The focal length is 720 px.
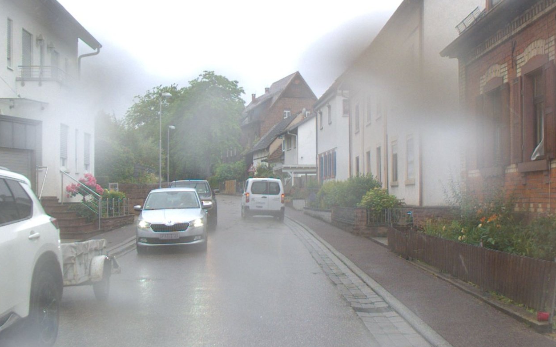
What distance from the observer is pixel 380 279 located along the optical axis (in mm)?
11613

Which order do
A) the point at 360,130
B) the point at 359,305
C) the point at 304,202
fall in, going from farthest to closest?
the point at 304,202 > the point at 360,130 > the point at 359,305

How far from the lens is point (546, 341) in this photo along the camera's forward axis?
22.5 ft

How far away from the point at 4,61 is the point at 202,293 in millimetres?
14373

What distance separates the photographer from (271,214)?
3160 centimetres

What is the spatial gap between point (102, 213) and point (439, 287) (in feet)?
48.9

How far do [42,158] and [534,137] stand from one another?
15539 mm

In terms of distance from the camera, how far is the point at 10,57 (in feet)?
73.3

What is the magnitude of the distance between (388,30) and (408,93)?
9.80 feet

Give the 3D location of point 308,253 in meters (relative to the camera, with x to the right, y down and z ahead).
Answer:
(0.69, 1.75, 16.35)

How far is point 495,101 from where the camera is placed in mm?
15342

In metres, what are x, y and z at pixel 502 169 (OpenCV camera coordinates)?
(4.18, -0.06, 13.38)

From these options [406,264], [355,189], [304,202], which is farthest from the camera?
[304,202]

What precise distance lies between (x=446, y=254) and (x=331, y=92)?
1366 inches

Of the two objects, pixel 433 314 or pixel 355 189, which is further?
pixel 355 189

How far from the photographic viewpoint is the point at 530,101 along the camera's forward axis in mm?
13089

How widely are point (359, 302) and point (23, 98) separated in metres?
16.4

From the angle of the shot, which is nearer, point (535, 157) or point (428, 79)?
point (535, 157)

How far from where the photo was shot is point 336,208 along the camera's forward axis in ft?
88.3

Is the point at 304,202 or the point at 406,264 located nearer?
the point at 406,264

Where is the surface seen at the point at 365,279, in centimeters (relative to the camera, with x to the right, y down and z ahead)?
(145, 167, 1190)

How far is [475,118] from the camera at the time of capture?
1635 cm

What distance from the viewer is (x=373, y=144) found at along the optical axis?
101 ft
